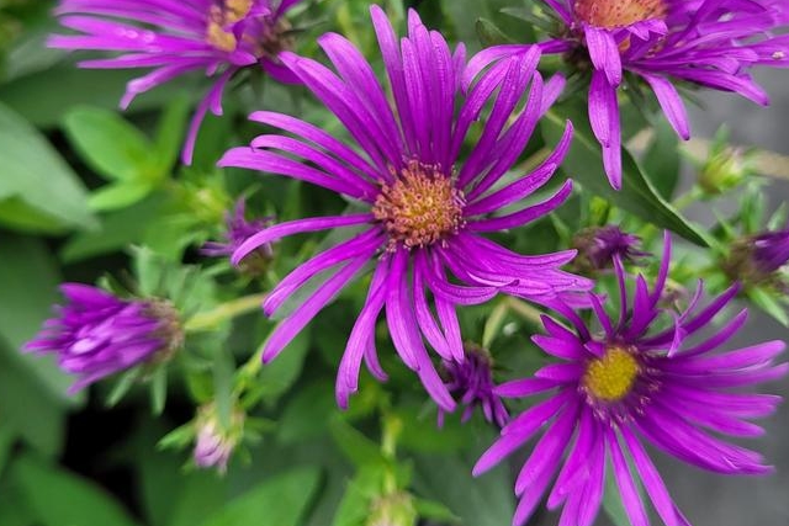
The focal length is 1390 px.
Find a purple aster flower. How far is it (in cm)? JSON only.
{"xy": [413, 195], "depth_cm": 16.5}
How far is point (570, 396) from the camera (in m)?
0.159
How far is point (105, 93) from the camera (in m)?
0.217
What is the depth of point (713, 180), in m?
0.186
